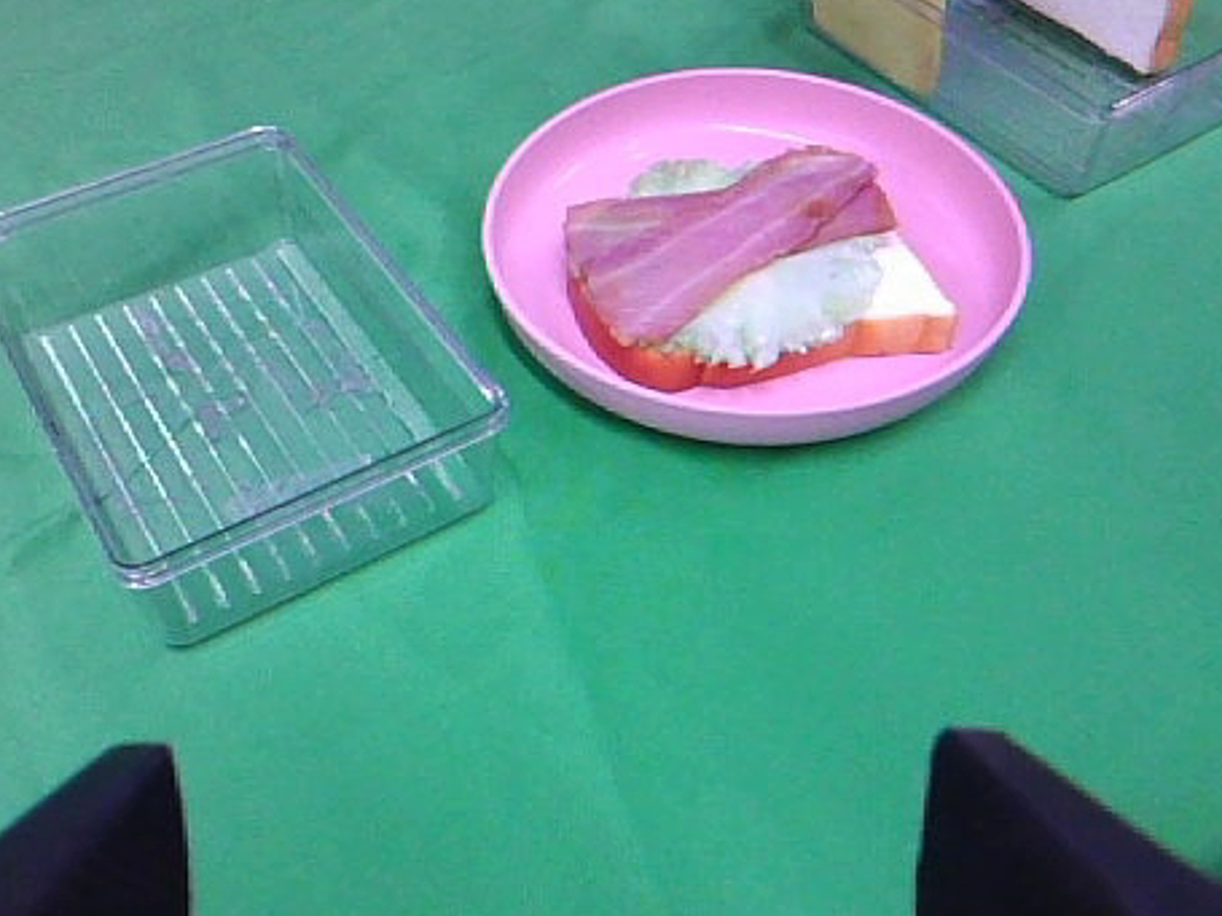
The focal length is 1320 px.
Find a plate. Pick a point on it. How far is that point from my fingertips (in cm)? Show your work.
Where the fingertips would meet: pixel (546, 829), depth ≈ 12.1 cm
Plate: pixel (734, 116), depth ≈ 58.6 cm
Forward = object depth − fingertip depth = 58.6 − 12.1 = 46.5 cm
Right of the fingertips ≈ 8.2 cm
Down from the fingertips ≈ -19.2 cm
Straight-line distance = √(forward² + right² + down²) = √(46.5² + 8.2² + (-19.2)²) = 51.0 cm
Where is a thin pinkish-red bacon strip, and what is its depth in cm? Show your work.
Pixel: (651, 259)
Opposite edges: (574, 285), (888, 204)
Apparent span = √((888 − 574)² + (285 − 204)²) = 324 px
Real span ≈ 12.9 cm
Depth = focal length × real span / apparent span = 1320 × 12.9 / 324 = 52.6 cm
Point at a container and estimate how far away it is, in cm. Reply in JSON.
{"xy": [264, 412], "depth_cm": 49.7}
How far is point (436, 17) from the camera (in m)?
0.681
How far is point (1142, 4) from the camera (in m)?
0.614
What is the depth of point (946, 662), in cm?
42.2
